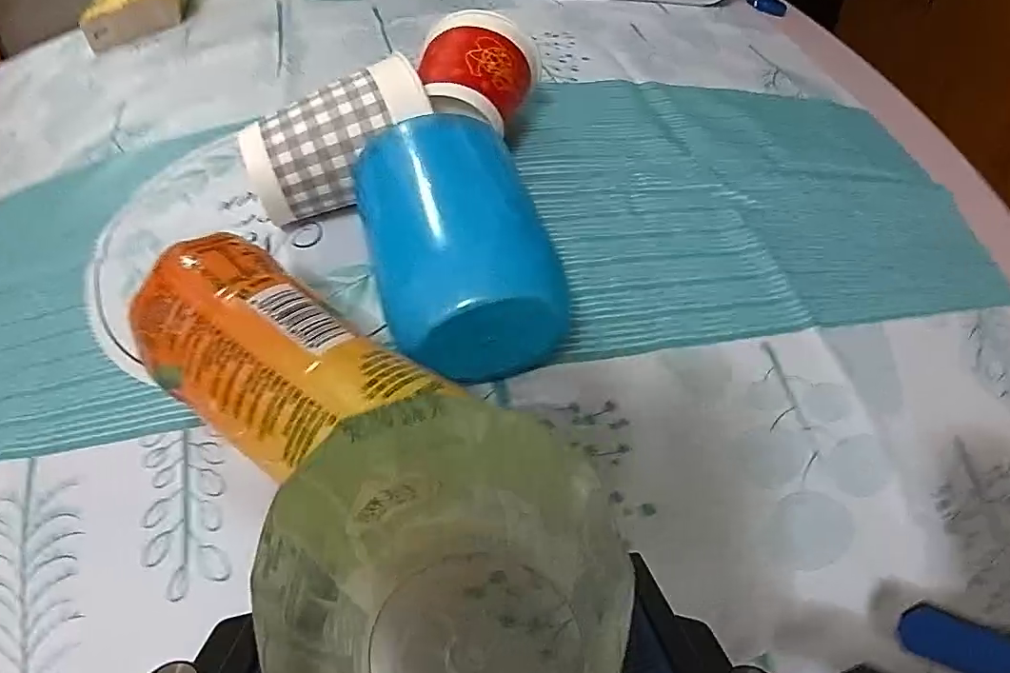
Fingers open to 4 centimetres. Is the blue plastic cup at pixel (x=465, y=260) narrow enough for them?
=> Nope
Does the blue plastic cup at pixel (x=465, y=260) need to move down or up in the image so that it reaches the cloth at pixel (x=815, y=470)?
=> Down
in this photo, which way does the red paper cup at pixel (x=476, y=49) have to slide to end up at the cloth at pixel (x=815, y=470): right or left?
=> Right
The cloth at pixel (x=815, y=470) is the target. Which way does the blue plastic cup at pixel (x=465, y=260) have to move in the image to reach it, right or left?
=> Right
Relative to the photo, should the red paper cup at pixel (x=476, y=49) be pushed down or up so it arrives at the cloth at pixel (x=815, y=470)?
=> Down
